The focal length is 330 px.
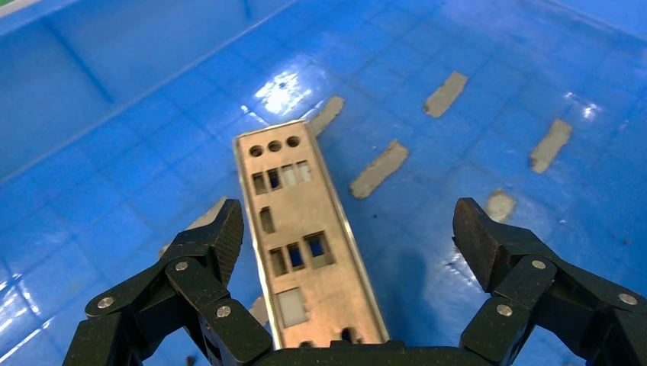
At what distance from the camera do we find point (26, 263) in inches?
6.89

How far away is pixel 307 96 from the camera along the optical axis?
22.9cm

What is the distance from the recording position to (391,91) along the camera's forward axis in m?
0.230

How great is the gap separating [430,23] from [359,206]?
175 mm

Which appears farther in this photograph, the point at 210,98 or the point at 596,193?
the point at 210,98

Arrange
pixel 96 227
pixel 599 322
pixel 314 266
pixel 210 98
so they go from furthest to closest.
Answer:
1. pixel 210 98
2. pixel 96 227
3. pixel 314 266
4. pixel 599 322

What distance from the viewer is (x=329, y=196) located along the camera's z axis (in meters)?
0.173

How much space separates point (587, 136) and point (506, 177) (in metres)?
0.067

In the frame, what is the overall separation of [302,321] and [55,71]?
19.6 centimetres

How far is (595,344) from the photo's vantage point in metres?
0.092

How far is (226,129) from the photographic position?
216 mm

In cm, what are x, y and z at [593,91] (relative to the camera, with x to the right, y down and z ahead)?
(18.8, -6.7, 22.9)

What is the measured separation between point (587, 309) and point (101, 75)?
0.864ft

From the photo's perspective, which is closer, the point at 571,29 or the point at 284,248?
the point at 284,248

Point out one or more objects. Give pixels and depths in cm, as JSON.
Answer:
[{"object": "plate", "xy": [302, 229], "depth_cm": 16.3}]

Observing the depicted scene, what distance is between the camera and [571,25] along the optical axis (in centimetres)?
26.4

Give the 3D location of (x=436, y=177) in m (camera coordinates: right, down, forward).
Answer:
(0.066, -0.006, 0.196)

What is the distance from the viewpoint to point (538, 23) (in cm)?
26.5
